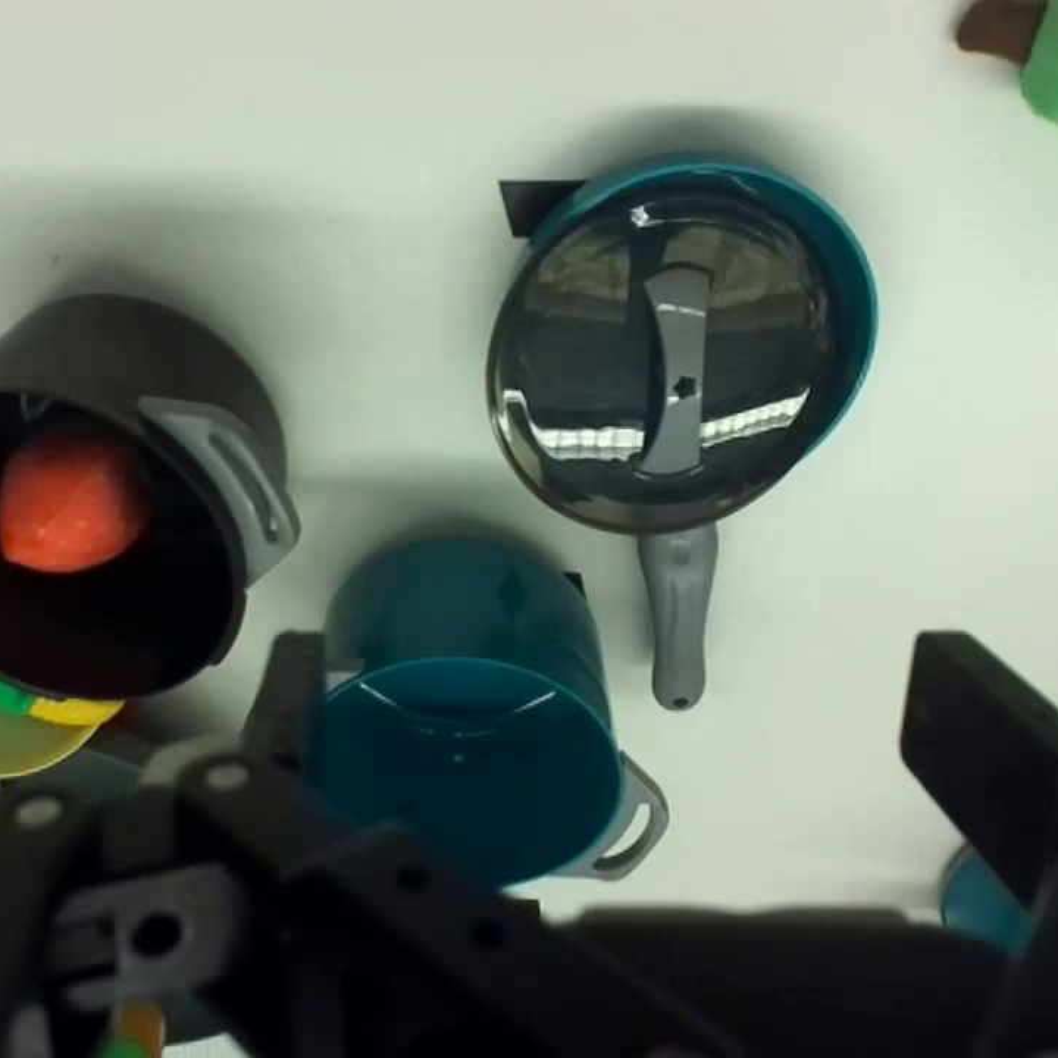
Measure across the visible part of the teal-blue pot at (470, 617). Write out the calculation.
Real span ≈ 13.2 cm
Edges: (394, 547), (523, 879)
Span in the image = √((523 − 394)² + (879 − 547)²) = 356 px
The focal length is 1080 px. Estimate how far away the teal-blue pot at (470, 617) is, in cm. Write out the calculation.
Distance = focal length × real span / span in the image = 1080 × 13.2 / 356 = 40.0 cm
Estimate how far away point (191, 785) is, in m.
0.11
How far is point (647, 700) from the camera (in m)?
0.45
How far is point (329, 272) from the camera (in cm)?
35.1
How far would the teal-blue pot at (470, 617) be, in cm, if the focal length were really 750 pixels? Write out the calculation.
Distance = focal length × real span / span in the image = 750 × 13.2 / 356 = 27.8 cm
